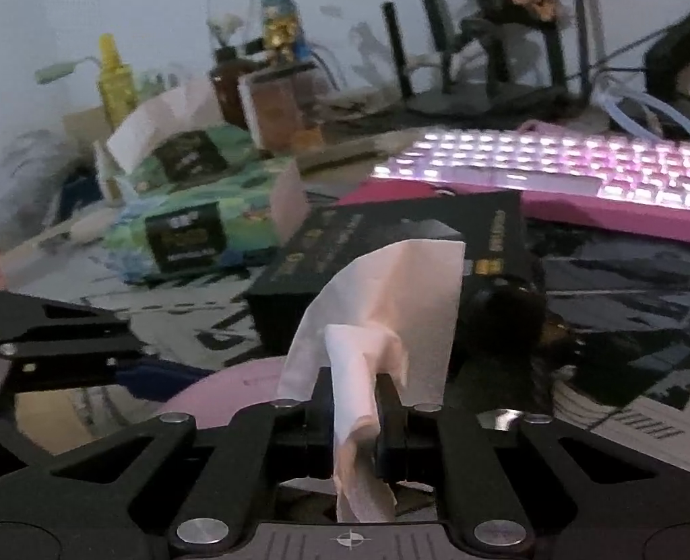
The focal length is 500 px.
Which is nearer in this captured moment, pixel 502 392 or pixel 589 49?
pixel 502 392

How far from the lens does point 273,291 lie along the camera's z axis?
0.231 meters

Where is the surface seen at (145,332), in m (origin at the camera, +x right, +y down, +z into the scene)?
(-0.127, 0.034, 0.303)

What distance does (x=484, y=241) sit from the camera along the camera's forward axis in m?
0.226

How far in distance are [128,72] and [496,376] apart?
54.9 cm

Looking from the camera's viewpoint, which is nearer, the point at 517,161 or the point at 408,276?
the point at 408,276

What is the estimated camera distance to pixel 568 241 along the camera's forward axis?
0.276 metres

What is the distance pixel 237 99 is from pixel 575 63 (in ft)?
1.361

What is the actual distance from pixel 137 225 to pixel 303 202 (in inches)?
4.99

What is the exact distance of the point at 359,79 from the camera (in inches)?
32.20

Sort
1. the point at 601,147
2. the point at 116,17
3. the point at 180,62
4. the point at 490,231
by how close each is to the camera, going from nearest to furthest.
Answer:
the point at 490,231 < the point at 601,147 < the point at 180,62 < the point at 116,17

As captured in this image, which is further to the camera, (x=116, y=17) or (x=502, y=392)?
(x=116, y=17)

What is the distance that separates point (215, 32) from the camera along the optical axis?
565 mm

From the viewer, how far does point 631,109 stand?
1.521 ft

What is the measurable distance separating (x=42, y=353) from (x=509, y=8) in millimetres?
592

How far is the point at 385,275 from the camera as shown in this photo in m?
0.156

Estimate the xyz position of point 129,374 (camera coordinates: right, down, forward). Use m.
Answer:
(-0.088, 0.039, 0.192)

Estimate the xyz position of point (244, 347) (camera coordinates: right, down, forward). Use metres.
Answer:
(-0.054, 0.036, 0.264)

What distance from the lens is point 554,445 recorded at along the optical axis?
7.7 centimetres

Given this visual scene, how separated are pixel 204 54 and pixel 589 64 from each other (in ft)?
2.897

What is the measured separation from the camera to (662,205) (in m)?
0.246

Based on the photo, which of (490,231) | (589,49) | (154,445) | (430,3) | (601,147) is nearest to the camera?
(154,445)

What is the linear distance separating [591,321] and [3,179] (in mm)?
2185
